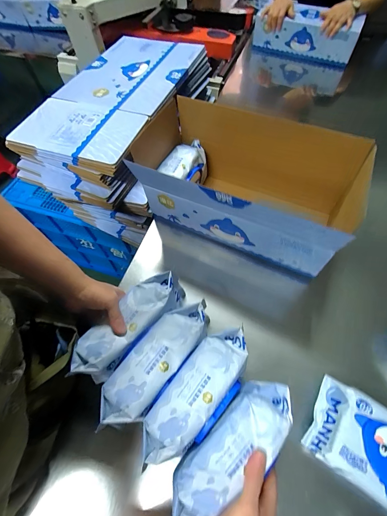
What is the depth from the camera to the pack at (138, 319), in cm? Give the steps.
Edges: (70, 375), (171, 274)
Physical size across the line of sight ≈ 23.5 cm
Size in pixels = √((171 − 70)² + (375 − 274)²) = 143 px
Focal length ≈ 250 px
Distance = focal length × physical size ÷ size in pixels = 250 × 23.5 ÷ 143 = 41.1 cm
